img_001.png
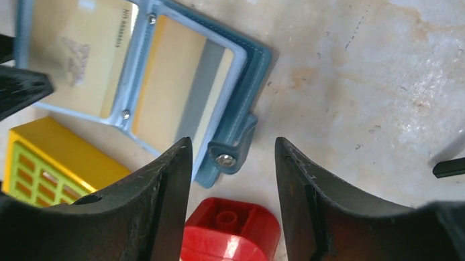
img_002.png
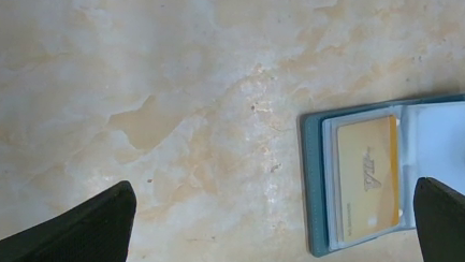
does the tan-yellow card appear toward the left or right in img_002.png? right
